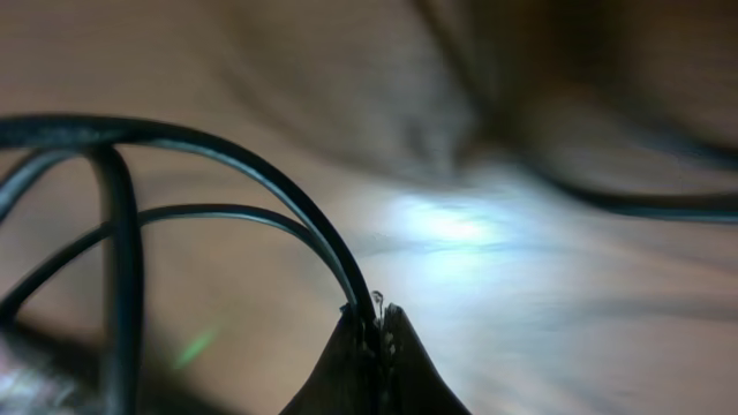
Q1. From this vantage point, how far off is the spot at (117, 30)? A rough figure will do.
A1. 15 cm

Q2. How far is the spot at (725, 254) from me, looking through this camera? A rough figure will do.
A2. 10 cm

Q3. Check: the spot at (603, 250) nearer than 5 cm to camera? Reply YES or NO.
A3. NO

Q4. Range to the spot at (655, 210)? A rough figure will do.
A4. 11 cm

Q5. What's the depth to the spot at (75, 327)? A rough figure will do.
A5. 30 cm

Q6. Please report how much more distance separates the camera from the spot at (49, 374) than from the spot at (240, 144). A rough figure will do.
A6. 16 cm

